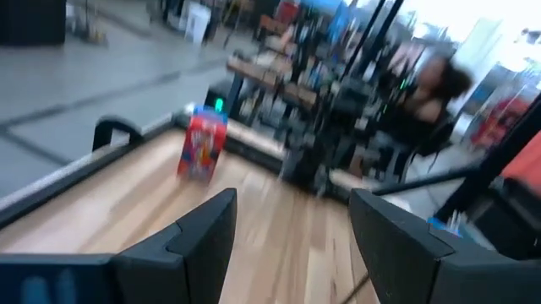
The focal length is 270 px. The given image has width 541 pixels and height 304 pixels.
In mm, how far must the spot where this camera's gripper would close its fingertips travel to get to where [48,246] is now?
394

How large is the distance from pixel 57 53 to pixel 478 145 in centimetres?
617.1

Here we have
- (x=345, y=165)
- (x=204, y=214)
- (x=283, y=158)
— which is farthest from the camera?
(x=283, y=158)

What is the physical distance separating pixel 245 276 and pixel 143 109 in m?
2.558

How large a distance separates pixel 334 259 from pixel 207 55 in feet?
17.114

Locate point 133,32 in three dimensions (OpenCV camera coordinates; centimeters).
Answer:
(-235.1, -207.7, 462.5)

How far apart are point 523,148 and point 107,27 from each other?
525.1cm

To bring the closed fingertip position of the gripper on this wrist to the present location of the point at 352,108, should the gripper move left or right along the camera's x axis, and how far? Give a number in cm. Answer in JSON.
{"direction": "right", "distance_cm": 13.3}

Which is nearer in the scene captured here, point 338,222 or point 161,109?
point 338,222

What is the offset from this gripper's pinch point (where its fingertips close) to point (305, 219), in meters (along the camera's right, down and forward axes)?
(0.064, 0.124, 0.497)

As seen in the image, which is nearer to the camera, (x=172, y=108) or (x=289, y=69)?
(x=289, y=69)

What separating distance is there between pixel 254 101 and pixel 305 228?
8.104 ft

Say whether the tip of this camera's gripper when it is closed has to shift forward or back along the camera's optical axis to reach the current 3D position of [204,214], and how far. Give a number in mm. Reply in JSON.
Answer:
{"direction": "back", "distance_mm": 31}

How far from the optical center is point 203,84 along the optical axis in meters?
3.783

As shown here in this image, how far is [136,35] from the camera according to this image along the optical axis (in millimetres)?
4530

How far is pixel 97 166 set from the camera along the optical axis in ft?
1.594

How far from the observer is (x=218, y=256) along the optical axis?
0.265ft

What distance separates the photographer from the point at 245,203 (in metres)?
0.572

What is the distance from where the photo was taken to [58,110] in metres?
2.091

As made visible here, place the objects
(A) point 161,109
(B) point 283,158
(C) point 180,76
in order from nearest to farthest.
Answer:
(B) point 283,158 < (A) point 161,109 < (C) point 180,76

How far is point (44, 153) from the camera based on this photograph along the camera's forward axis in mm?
1676

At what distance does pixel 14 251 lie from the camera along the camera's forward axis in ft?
1.081

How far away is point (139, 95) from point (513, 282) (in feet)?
10.374

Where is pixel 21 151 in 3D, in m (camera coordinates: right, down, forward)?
(-1.495, -0.017, 1.618)

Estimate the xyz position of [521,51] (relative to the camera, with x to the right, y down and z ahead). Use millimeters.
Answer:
(3787, -1568, 4116)

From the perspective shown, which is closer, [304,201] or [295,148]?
[295,148]

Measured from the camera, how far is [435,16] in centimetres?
446.1
